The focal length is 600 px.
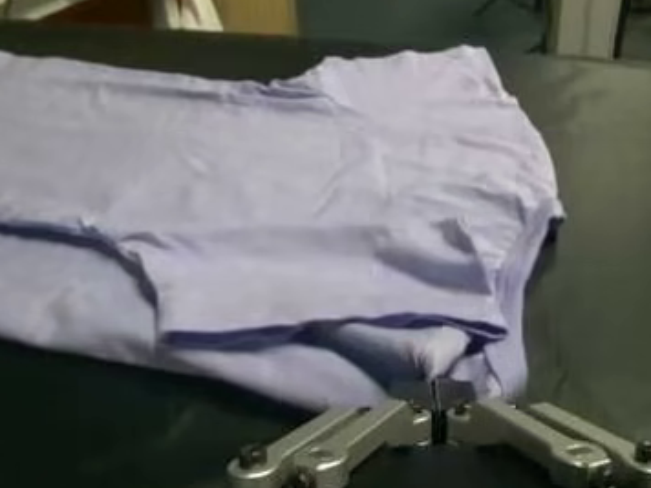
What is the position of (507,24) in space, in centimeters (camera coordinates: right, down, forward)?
(92.5, -111.4, 296.4)

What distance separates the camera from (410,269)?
11.83 inches

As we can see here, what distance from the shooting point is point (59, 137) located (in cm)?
47.5

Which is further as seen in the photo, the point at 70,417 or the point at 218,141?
the point at 218,141

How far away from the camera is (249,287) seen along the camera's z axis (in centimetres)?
30.2

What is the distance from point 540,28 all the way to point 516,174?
2.878m

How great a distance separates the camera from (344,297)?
0.942 feet

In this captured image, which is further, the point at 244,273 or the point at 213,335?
the point at 244,273

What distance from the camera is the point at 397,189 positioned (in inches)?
14.71

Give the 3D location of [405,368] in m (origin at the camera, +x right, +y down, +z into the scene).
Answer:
(0.035, 0.053, 0.257)

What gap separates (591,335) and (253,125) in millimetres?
294

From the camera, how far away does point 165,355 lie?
28.0 cm

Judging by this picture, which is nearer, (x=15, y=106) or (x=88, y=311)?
(x=88, y=311)

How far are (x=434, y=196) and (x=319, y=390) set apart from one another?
0.147 metres

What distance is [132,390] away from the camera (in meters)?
0.277

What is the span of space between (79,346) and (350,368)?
129 millimetres

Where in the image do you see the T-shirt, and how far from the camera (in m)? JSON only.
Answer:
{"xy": [216, 192], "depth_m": 0.390}

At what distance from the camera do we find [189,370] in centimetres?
27.5
